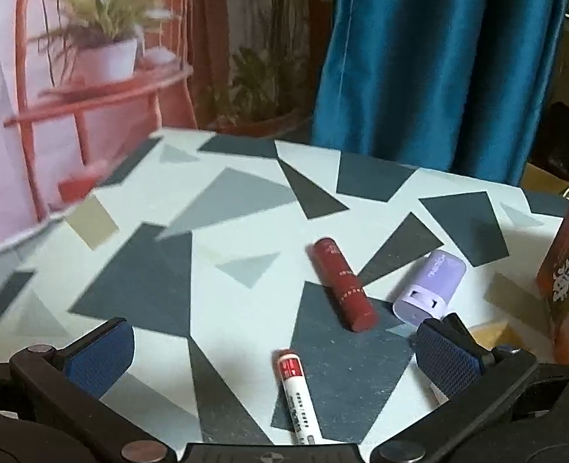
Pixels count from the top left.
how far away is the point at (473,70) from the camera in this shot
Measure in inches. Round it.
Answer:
20 inches
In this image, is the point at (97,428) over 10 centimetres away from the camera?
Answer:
no
